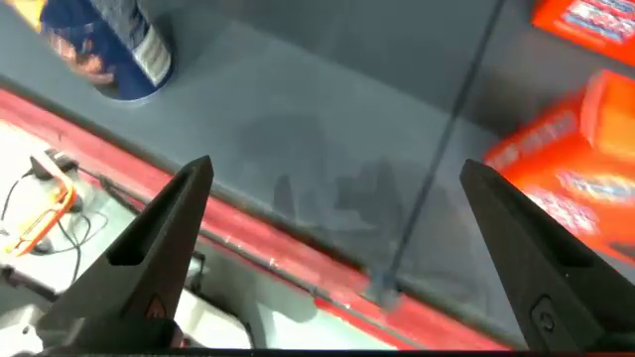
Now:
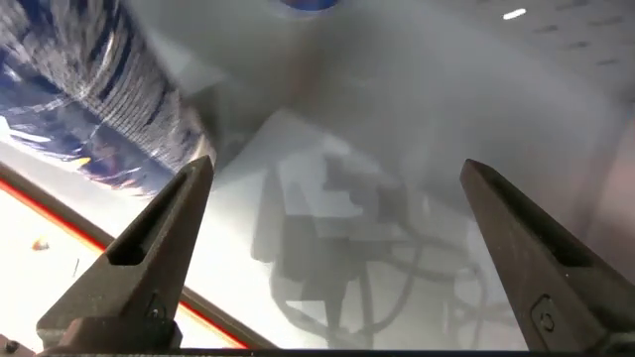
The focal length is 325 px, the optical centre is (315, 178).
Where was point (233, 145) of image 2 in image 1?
[175, 46]
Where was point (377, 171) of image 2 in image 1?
[302, 59]
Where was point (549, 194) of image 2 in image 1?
[457, 70]
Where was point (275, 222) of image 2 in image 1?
[212, 102]
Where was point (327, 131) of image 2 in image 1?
[258, 32]
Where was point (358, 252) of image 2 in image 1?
[286, 121]
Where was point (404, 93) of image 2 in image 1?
out of view
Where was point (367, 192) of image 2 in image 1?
[293, 76]
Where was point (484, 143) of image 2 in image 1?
[398, 34]
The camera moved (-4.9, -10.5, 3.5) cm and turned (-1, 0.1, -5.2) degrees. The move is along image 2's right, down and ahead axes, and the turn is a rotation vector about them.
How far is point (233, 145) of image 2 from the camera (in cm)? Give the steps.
Same point in image 1: (175, 46)
Lens distortion: small
Corrected for the turn = (175, 46) rotated by (1, -0.1, 5.2) degrees = (186, 27)
Disparity in y = 27 - 145 = -118 px
Pixels from centre = 27 - 178 = -151 px
Depth = (focal length * move down - pixels from centre * move ahead) / disparity = (325 * (-10.5) - (-151) * 3.5) / (-118) = (-3412.5 - (-528.5)) / (-118) = -2884 / (-118) = 24.4 cm
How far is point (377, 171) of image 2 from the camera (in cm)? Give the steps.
Same point in image 1: (302, 59)
Lens distortion: small
Corrected for the turn = (302, 59) rotated by (1, -0.1, 5.2) degrees = (313, 52)
Disparity in y = 52 - 171 = -119 px
Pixels from centre = 52 - 178 = -126 px
Depth = (focal length * move down - pixels from centre * move ahead) / disparity = (325 * (-10.5) - (-126) * 3.5) / (-119) = (-3412.5 - (-441)) / (-119) = -2971.5 / (-119) = 25.0 cm
